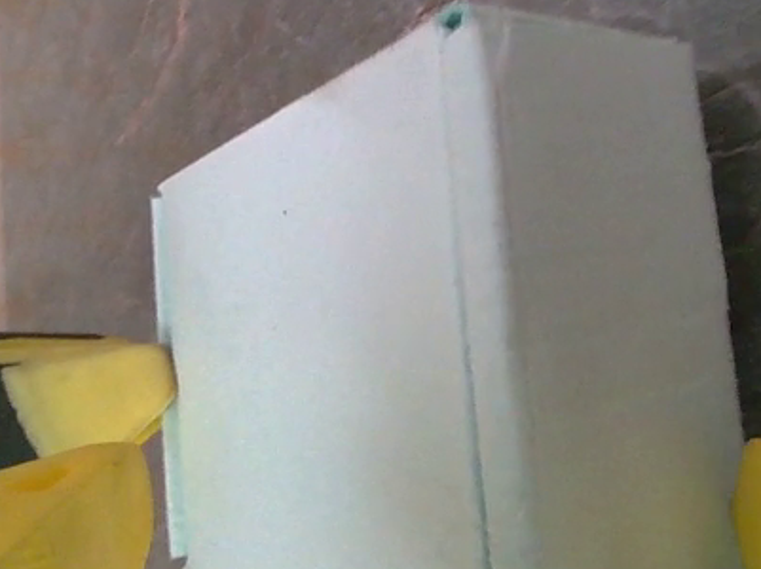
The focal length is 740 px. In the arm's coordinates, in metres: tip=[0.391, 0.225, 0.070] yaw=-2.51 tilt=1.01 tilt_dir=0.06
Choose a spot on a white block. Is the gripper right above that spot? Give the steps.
White block: at (441, 287)
Going straight down, the gripper lands at: (441, 475)
Gap right in the image ≈ 0.006 m
Gap up in the image ≈ 0.024 m
Image right, in the arm's axes = (cos(yaw), sin(yaw)) = (cos(-2.51), sin(-2.51)) = (-0.807, -0.590)
Image up, in the arm's axes = (-sin(yaw), cos(yaw)) = (0.590, -0.807)
Move = gap right * image right + gap up * image up = 0.006 * (-0.807, -0.590) + 0.024 * (0.590, -0.807) = (0.009, -0.023) m
Target = tip + move = (0.391, 0.225) + (0.009, -0.023) = (0.400, 0.202) m
Length of the move = sqrt(0.009^2 + (-0.023)^2) = 0.025 m
Lined up (within 0.02 m)? 0.025 >= 0.02, so no
